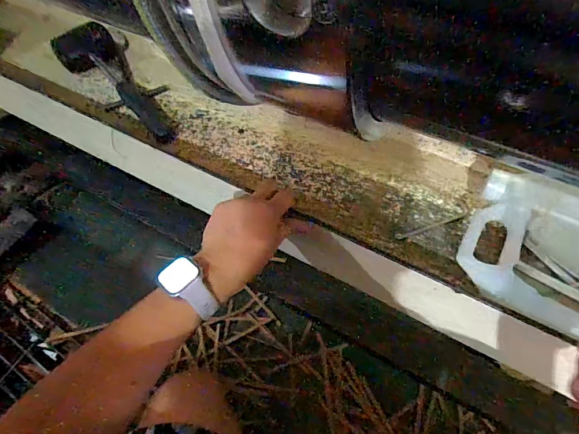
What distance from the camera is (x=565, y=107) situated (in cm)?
18.7

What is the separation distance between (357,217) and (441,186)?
121mm

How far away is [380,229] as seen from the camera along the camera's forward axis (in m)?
0.466

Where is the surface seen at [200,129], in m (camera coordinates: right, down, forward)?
(-0.136, -0.134, 0.576)

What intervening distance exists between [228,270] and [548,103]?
12.04 inches

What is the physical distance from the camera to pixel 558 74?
7.19 inches

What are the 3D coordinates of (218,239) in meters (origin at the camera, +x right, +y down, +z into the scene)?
(-0.073, 0.023, 0.384)

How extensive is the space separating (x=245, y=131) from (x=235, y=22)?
1.253 feet

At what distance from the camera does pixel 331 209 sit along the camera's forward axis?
1.591ft

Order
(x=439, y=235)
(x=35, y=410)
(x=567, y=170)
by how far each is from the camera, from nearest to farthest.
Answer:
(x=567, y=170) → (x=35, y=410) → (x=439, y=235)

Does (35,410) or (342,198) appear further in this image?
(342,198)

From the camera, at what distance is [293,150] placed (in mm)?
543

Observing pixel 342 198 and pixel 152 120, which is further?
pixel 152 120

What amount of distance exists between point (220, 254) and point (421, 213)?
0.255m

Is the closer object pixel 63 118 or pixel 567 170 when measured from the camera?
pixel 567 170

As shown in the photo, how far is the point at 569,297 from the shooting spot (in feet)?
1.249

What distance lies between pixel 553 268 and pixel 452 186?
0.482 ft

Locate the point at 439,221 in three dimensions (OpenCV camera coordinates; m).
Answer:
(0.185, 0.006, 0.465)

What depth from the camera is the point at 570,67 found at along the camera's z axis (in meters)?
0.180

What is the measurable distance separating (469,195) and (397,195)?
0.091m

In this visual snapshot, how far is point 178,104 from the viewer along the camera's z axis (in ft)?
2.030

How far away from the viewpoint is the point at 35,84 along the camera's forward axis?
1.923ft

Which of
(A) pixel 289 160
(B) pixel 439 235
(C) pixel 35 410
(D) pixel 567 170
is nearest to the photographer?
(D) pixel 567 170
